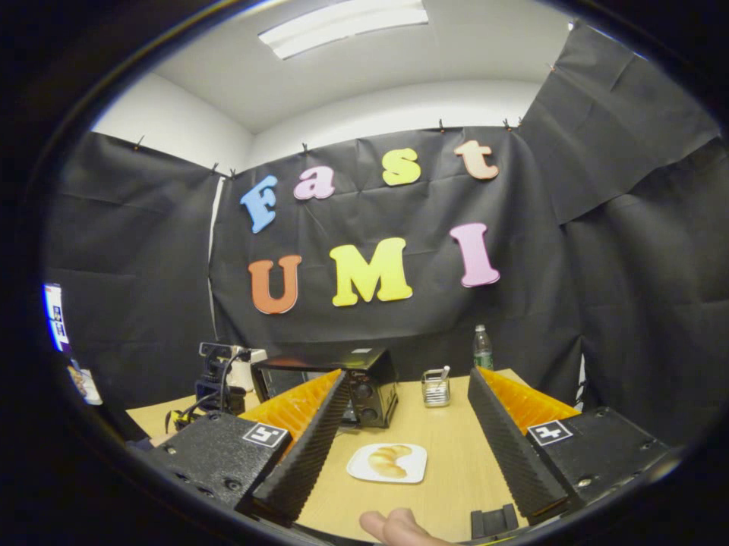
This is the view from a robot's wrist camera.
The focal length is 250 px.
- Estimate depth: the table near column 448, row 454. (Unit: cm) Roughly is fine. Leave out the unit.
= 32
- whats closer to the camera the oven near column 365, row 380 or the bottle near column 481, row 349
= oven
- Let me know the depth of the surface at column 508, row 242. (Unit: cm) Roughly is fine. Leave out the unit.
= 90
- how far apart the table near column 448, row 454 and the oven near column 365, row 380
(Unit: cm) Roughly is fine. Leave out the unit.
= 26
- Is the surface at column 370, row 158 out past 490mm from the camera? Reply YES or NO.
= YES.
